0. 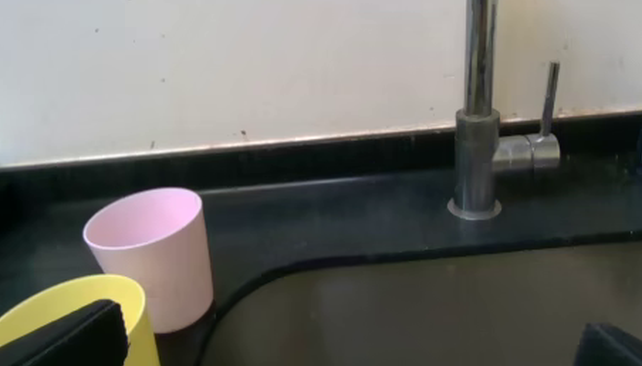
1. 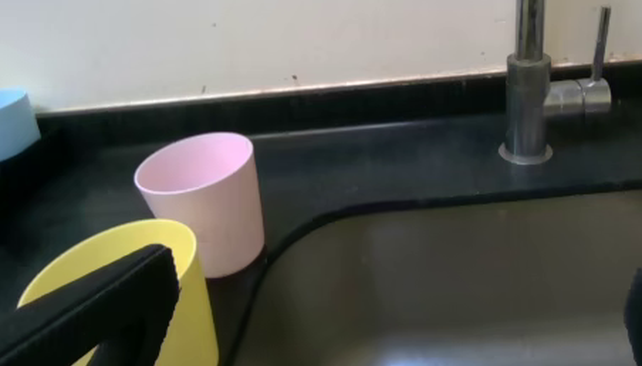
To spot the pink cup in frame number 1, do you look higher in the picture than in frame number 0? Yes
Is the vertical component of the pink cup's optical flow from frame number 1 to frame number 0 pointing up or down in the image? Down
